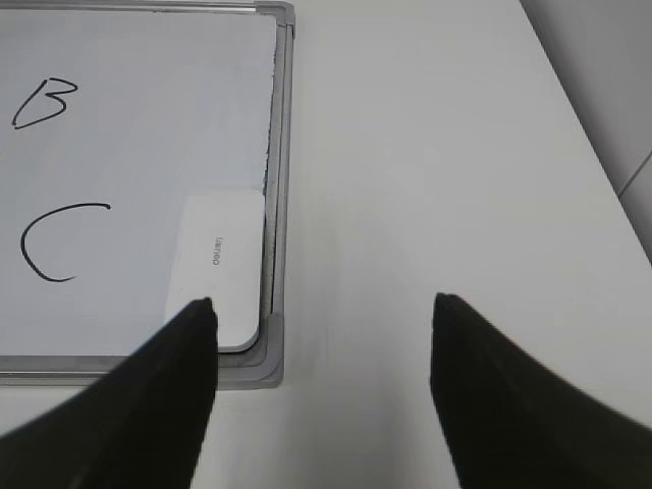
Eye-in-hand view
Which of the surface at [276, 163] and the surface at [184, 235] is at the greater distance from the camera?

The surface at [276, 163].

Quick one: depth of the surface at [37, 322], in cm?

~35.0 centimeters.

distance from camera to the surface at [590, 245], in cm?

~41.4 centimeters.

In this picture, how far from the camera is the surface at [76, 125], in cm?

~46.8 centimeters.

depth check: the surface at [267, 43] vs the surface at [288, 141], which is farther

The surface at [267, 43].

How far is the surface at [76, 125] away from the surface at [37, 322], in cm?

~20.1 centimeters.

